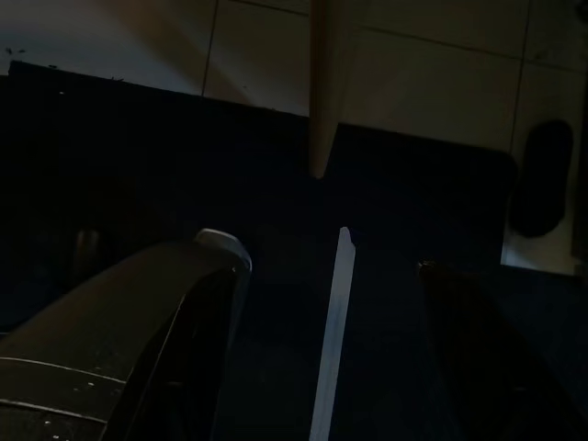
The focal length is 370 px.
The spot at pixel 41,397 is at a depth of 105 mm.
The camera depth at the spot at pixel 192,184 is 619 mm.
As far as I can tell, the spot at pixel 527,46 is 682 mm from the camera.
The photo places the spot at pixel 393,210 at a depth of 661 mm.
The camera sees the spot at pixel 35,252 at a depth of 598 mm.
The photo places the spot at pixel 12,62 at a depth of 587 mm.
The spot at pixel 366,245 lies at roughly 652 mm from the camera.
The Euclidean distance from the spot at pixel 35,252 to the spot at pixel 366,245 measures 549 mm.
